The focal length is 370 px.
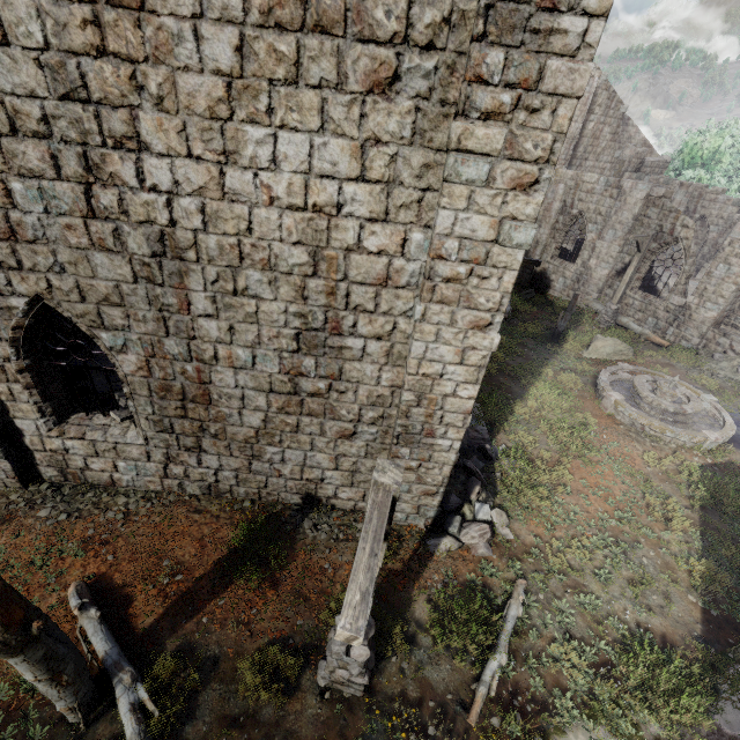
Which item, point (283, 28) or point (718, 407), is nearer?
point (283, 28)

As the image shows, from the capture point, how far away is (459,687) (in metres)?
6.12

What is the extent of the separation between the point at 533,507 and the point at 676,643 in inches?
130

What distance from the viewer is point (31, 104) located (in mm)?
4676

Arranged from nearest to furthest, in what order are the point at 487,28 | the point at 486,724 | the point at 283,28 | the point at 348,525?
the point at 487,28, the point at 283,28, the point at 486,724, the point at 348,525

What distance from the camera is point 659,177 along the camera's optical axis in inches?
1172

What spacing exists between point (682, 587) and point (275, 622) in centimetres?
838

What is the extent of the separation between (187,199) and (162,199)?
1.22 ft

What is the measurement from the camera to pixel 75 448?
8164 mm

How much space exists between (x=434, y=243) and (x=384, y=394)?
2916 millimetres

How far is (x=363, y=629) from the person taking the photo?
2.55 m

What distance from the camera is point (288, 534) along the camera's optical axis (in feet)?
25.6

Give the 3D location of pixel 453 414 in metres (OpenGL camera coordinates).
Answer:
(1.52, -0.81, -6.72)

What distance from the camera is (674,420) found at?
12.2 metres

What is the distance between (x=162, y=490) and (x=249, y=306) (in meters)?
5.59

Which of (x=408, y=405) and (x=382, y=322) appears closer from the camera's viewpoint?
(x=382, y=322)

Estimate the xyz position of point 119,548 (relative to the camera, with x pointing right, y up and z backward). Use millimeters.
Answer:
(-5103, -3642, -7543)

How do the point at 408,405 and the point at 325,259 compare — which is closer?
the point at 325,259

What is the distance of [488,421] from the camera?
11984 mm

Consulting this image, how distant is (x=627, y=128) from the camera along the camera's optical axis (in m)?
35.3

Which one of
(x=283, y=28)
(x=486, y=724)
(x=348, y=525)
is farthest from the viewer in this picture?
(x=348, y=525)

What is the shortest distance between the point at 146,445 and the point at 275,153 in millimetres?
6613

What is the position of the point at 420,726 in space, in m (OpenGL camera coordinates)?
(0.76, -5.42, -5.62)
